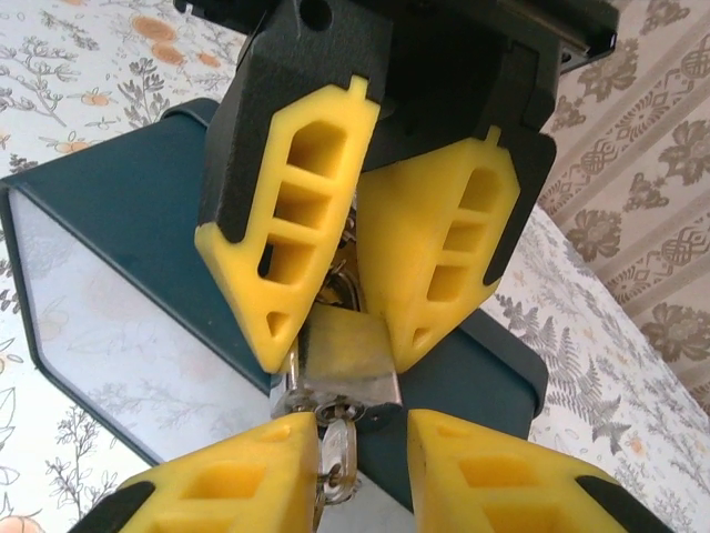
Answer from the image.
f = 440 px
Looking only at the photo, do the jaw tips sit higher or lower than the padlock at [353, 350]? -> lower
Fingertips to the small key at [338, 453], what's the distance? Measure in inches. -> 0.3 in
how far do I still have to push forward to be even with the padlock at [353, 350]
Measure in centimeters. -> 1.6 cm
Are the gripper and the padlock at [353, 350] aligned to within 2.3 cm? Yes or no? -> yes
